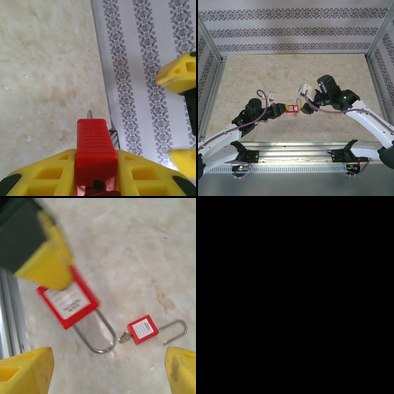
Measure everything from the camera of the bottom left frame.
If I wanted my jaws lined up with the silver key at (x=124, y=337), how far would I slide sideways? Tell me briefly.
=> 3cm to the right.
